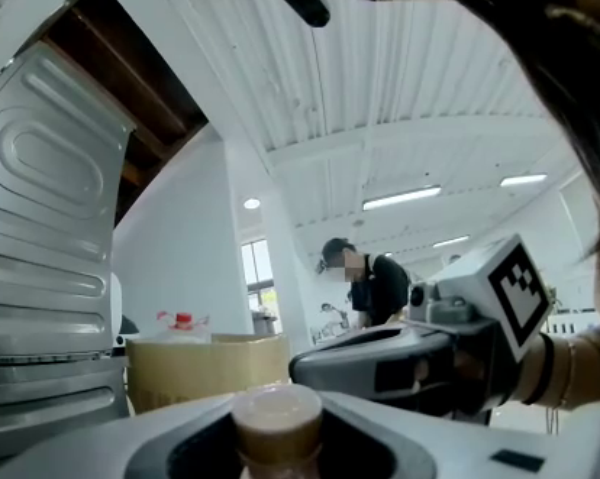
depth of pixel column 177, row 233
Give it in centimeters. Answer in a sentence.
Pixel column 177, row 233 lies at roughly 138.4 centimeters from the camera.
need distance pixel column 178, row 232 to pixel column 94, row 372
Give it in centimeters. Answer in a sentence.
Between pixel column 178, row 232 and pixel column 94, row 372, the distance is 119.5 centimeters.
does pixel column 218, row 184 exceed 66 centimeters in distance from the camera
yes
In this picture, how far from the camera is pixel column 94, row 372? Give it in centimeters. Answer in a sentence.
The camera is separated from pixel column 94, row 372 by 30.2 centimeters.
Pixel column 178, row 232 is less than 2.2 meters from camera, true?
yes
